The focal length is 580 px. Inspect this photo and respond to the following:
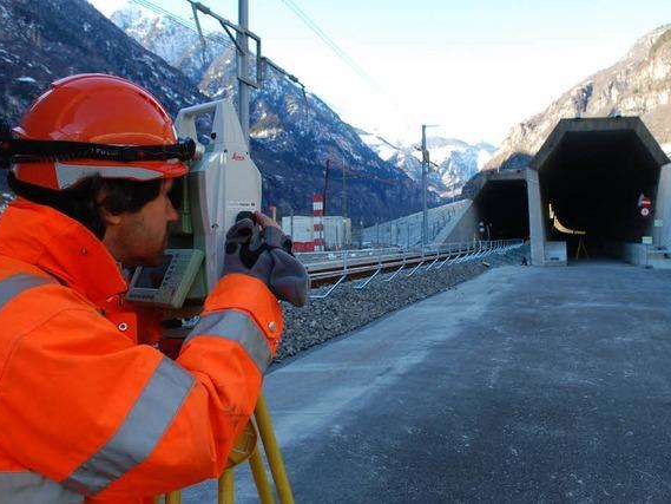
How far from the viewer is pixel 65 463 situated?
3.57 ft

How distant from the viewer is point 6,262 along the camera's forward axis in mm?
1229

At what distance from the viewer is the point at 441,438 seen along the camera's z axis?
4366 mm

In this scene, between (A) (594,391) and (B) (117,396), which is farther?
(A) (594,391)

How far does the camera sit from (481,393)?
5580mm

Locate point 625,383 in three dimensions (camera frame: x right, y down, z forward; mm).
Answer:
(3005, 1356, 5947)

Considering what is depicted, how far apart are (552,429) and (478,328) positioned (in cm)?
480

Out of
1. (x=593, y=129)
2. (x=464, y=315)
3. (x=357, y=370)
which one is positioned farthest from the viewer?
(x=593, y=129)

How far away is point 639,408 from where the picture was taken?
5065 millimetres

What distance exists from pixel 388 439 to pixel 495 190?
42.9m

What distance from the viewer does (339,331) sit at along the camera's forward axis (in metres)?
9.74

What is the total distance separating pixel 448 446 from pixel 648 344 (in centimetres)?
519

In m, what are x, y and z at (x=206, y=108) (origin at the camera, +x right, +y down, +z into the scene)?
(-0.44, -0.50, 2.03)

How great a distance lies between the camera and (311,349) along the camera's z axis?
8.34 m

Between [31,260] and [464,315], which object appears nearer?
[31,260]

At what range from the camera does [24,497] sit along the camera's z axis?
3.59ft

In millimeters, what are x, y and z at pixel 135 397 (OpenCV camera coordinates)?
(-381, 276, 1118)

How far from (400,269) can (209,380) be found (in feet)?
49.7

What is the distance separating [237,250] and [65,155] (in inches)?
17.9

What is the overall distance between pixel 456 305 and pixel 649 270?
15225 mm

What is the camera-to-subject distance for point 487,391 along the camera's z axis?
18.6ft

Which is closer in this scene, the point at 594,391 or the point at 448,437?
the point at 448,437

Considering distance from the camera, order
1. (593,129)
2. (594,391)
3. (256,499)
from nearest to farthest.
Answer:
(256,499), (594,391), (593,129)
